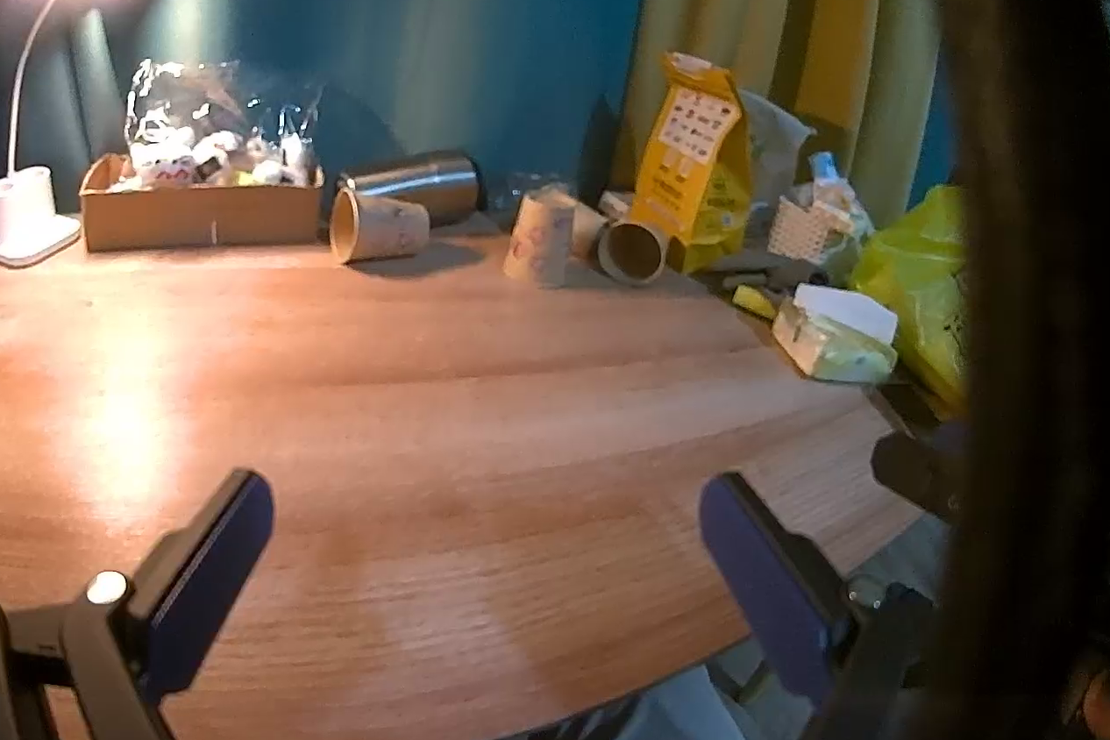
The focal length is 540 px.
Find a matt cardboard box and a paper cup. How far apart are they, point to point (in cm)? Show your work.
Matt cardboard box: at (189, 215), depth ~ 47.4 cm
Paper cup: at (365, 227), depth ~ 49.2 cm
Offset in the image plane ~ 18.3 cm
Depth offset = 49.2 - 47.4 = 1.8 cm
Distance = sqrt(offset in the image plane**2 + depth offset**2) = sqrt(18.3**2 + 1.8**2) = 18.4 cm
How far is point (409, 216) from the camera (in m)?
0.53
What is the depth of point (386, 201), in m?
0.52
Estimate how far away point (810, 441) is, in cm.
39.2
